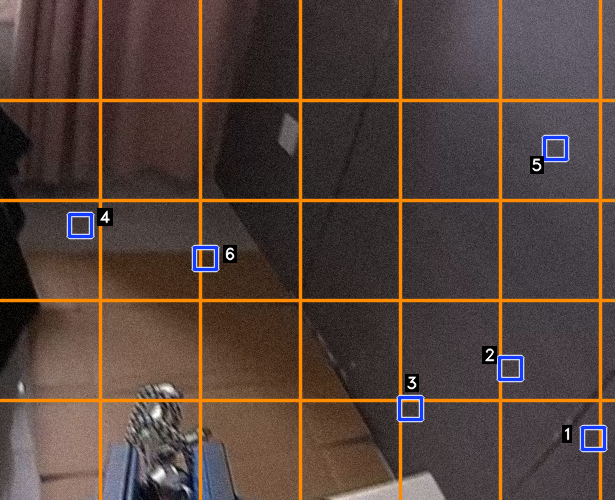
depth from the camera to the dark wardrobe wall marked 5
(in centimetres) The dark wardrobe wall marked 5 has a depth from the camera of 76.9 cm.
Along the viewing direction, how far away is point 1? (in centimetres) The range from the camera to point 1 is 68.0 cm.
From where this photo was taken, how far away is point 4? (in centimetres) Point 4 sits 145.5 cm from the camera.
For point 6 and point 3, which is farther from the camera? Comparing how far point 6 and point 3 are from the camera, the farther is point 6.
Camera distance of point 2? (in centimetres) From where the picture was taken, point 2 is about 83.5 cm away.
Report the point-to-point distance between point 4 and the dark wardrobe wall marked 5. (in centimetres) The straight-line distance between point 4 and the dark wardrobe wall marked 5 is 124.4 cm.
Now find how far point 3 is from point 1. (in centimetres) The distance separating point 1 and point 3 is roughly 42.1 cm.
